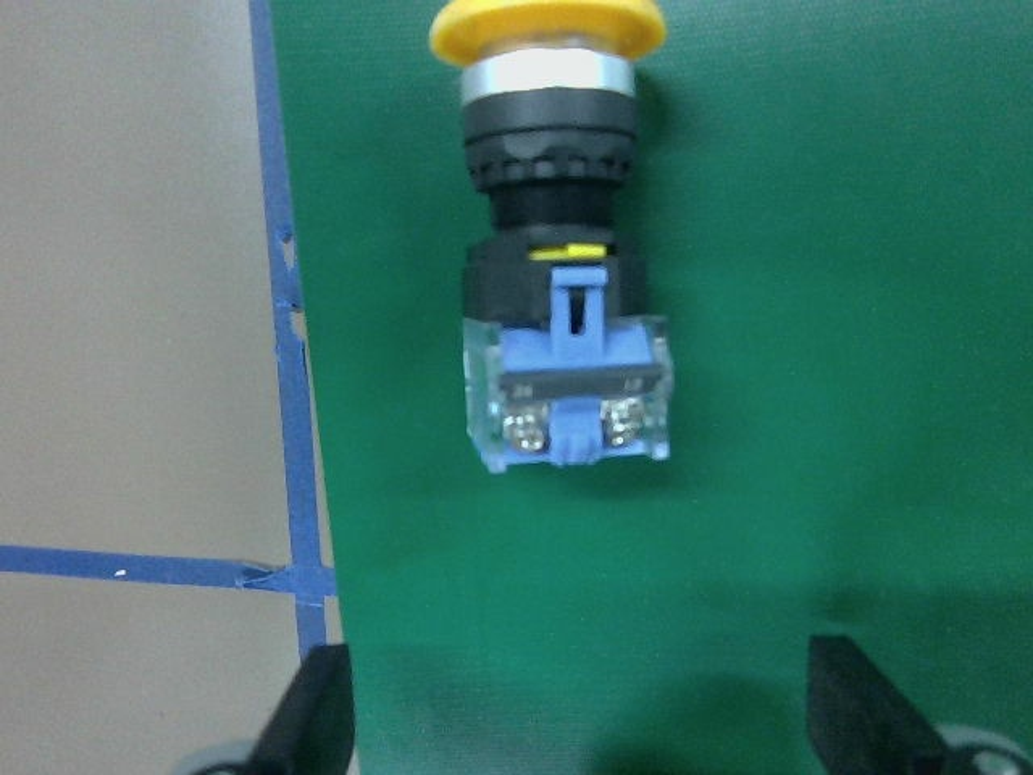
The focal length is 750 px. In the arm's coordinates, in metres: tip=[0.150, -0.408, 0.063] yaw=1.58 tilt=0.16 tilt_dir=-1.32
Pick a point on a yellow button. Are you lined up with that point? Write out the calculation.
Yellow button: at (472, 28)
Spot straight below the gripper: (576, 662)
Error right in the image ≈ -0.013 m
Error up in the image ≈ 0.121 m
Image right, in the arm's axes = (cos(yaw), sin(yaw)) = (cos(1.58), sin(1.58)) = (-0.009, 1.000)
Image up, in the arm's axes = (-sin(yaw), cos(yaw)) = (-1.000, -0.009)
Move = error right * image right + error up * image up = -0.013 * (-0.009, 1.000) + 0.121 * (-1.000, -0.009) = (-0.121, -0.014) m
New position = tip + move = (0.150, -0.408) + (-0.121, -0.014) = (0.029, -0.422) m
Length of the move = sqrt((-0.121)^2 + (-0.014)^2) = 0.122 m
Lined up (within 0.02 m)? 0.122 >= 0.02, so no
